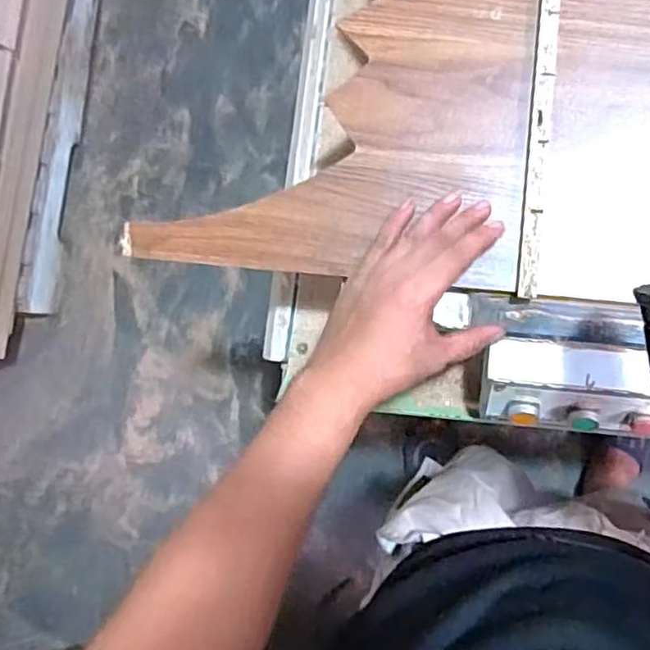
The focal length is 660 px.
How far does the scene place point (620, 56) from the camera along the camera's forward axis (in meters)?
0.513

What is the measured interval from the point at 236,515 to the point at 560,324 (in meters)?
0.294

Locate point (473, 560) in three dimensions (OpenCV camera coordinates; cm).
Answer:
(10.3, 15.6, 44.1)

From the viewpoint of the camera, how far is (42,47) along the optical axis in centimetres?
147.0

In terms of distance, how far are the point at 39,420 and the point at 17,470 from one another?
4.92 inches

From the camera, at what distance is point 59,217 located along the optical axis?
1.590 metres

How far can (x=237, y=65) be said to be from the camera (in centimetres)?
154.9

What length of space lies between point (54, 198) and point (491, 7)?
124.9cm

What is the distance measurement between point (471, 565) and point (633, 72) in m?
0.415

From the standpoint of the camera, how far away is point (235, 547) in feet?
1.416

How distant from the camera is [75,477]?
5.173 feet

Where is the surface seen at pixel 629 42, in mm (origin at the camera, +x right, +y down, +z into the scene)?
(264, -245, 513)

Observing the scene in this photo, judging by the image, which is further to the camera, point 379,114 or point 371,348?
point 379,114

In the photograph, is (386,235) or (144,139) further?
(144,139)

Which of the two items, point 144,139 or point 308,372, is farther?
point 144,139

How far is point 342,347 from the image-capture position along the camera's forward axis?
0.500 meters

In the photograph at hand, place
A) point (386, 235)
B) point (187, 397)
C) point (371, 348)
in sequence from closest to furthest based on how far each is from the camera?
point (371, 348) → point (386, 235) → point (187, 397)

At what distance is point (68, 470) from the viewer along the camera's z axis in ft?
5.189

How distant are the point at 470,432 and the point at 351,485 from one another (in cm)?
27.7

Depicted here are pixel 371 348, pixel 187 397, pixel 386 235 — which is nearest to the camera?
pixel 371 348

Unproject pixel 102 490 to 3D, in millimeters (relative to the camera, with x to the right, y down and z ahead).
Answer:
(-441, 341, 1553)

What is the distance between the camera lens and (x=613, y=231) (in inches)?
20.15

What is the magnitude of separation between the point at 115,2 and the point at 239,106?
39.0 centimetres
